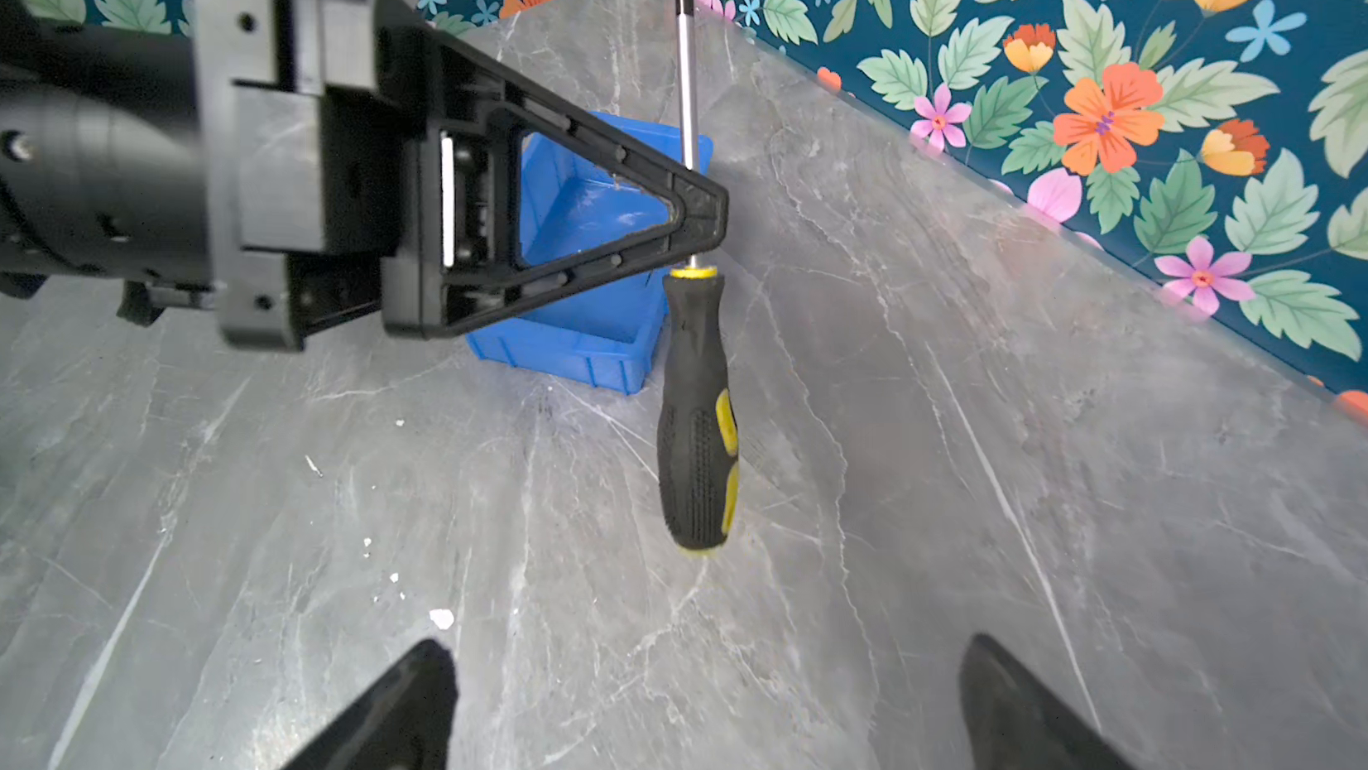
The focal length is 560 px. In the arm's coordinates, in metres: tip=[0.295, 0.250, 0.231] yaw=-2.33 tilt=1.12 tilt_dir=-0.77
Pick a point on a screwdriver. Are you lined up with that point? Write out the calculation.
Screwdriver: at (695, 418)
Spot straight below the gripper: (676, 749)
Offset right in the image: about 0.002 m
Offset up in the image: about 0.057 m
Image right, in the arm's axes = (cos(yaw), sin(yaw)) = (cos(-2.33), sin(-2.33)) = (-0.688, -0.725)
Image up, in the arm's axes = (-sin(yaw), cos(yaw)) = (0.725, -0.688)
Move = offset right * image right + offset up * image up = 0.002 * (-0.688, -0.725) + 0.057 * (0.725, -0.688) = (0.040, -0.041) m
Target = tip + move = (0.295, 0.250) + (0.040, -0.041) = (0.335, 0.209) m
Length of the move = sqrt(0.040^2 + (-0.041)^2) = 0.057 m
Lined up (within 0.02 m)? 0.057 >= 0.02, so no
